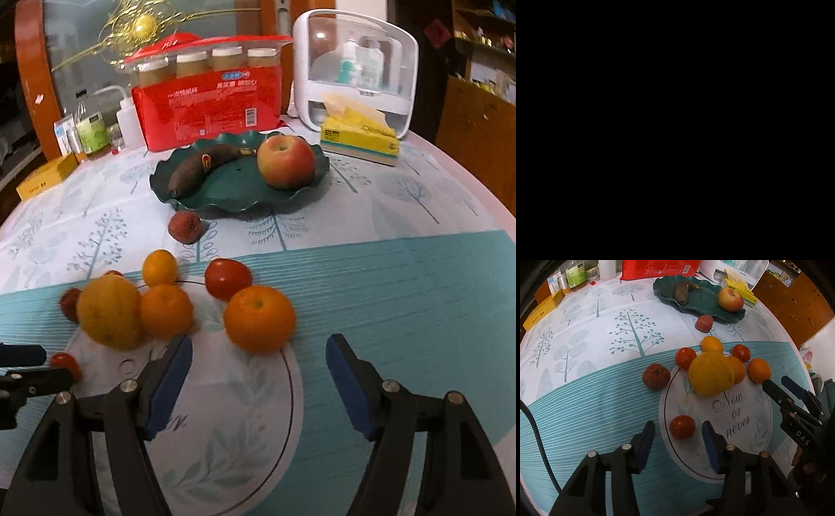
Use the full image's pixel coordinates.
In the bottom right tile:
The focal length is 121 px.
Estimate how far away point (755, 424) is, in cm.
16.2
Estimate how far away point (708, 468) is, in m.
0.130
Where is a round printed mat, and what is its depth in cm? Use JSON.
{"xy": [736, 417], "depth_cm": 15.8}
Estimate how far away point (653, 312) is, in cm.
19.0
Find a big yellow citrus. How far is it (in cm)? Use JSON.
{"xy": [710, 374], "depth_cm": 11.5}
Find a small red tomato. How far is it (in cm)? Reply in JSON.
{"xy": [682, 427], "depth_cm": 11.9}
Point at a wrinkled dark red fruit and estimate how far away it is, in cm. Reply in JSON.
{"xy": [656, 376], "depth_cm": 12.6}
